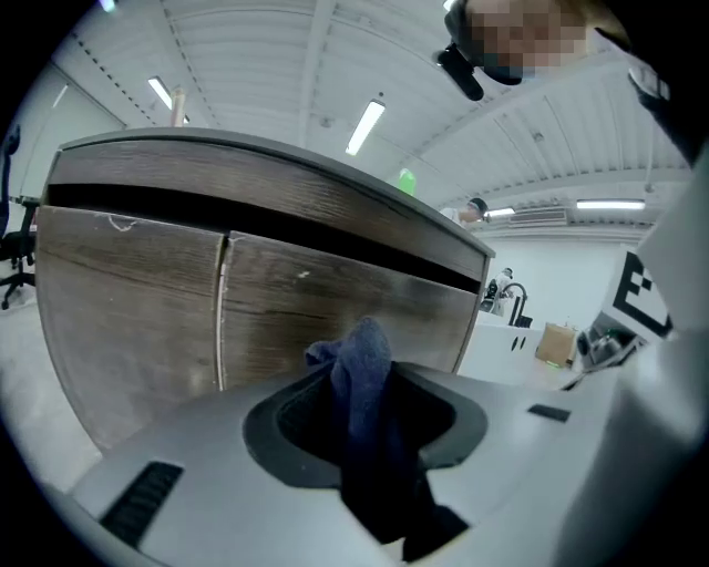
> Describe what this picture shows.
A gripper holds a dark blue cloth in front of a brown wood-grain cabinet in a bright white room with strip lights on the ceiling.
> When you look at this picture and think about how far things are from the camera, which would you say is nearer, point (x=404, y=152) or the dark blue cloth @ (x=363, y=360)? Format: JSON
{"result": "dark blue cloth @ (x=363, y=360)"}
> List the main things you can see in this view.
There is a dark blue cloth in a gripper, a wooden cabinet, ceiling lights, a black faucet, a cardboard box, an office chair and a black-and-white marker.
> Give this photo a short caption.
Gripper holding a cloth by a wooden cabinet
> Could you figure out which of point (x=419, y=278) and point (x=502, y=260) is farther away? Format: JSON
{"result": "point (x=502, y=260)"}
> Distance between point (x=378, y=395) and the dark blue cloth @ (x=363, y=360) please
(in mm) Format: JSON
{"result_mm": 21}
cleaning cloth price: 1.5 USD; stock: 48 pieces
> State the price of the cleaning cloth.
The cleaning cloth costs 1.5 USD.
